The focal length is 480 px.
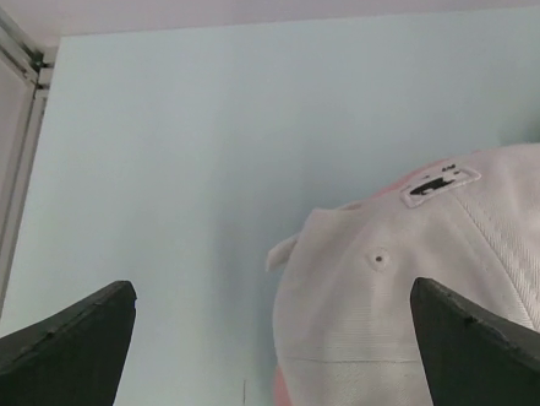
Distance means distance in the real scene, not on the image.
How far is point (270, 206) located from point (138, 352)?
18.0cm

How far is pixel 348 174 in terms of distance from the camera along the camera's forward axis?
18.00 inches

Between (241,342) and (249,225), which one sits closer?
(241,342)

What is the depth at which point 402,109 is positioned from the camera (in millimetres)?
472

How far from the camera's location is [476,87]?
46.8 cm

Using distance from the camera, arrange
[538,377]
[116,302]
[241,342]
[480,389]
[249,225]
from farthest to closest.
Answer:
[249,225], [241,342], [116,302], [480,389], [538,377]

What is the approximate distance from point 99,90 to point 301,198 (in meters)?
0.263

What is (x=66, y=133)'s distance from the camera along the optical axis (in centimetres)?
52.7

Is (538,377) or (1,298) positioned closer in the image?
(538,377)

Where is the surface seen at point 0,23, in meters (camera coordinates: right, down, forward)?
(-0.300, -0.198, 0.546)

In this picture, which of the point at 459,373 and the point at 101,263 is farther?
the point at 101,263

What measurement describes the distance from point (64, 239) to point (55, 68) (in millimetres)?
213

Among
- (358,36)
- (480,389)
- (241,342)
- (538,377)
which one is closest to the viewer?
(538,377)

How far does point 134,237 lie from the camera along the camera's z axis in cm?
47.0

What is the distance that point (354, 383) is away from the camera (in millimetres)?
188

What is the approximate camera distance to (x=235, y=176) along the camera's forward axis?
0.475 metres

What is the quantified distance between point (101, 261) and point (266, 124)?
213mm

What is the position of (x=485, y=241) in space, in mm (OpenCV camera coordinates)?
(84, 15, 185)

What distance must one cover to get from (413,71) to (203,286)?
295mm

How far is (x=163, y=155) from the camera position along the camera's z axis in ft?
1.630

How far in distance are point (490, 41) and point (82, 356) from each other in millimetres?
499

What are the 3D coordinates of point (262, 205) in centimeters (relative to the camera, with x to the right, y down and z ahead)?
(-0.7, 0.3, 46.0)

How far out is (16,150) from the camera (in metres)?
0.568
